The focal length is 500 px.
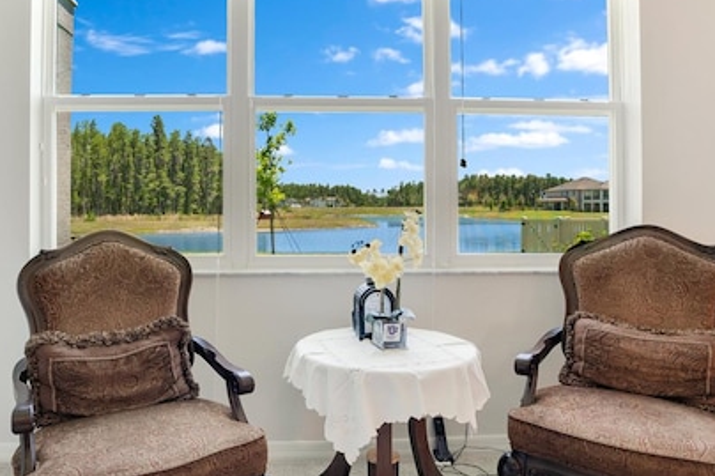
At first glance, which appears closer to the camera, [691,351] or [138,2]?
[691,351]

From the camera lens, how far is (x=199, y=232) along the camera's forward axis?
268 cm

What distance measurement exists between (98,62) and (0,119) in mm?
567

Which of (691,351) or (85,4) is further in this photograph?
(85,4)

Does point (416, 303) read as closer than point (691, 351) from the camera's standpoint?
No

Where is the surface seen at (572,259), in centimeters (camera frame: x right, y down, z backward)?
(100, 10, -240)

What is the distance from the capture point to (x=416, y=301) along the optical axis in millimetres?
2667

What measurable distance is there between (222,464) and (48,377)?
0.76 meters

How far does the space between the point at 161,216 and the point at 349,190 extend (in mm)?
1033

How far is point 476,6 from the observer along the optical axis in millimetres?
2802

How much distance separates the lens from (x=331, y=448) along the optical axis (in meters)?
2.57

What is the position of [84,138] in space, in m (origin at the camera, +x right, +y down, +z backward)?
(-1.48, -0.54, -2.63)

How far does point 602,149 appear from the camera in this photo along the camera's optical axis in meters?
2.91

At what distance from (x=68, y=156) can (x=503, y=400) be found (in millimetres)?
2676

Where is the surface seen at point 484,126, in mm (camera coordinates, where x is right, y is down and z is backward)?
(700, -623, -2827)

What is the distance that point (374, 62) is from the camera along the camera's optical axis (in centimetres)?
274

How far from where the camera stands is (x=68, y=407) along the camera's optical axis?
70.7 inches

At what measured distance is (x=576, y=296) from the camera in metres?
2.34

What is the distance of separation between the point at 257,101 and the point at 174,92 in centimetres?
46

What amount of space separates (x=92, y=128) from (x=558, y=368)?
2819 mm

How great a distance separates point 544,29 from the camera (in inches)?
113
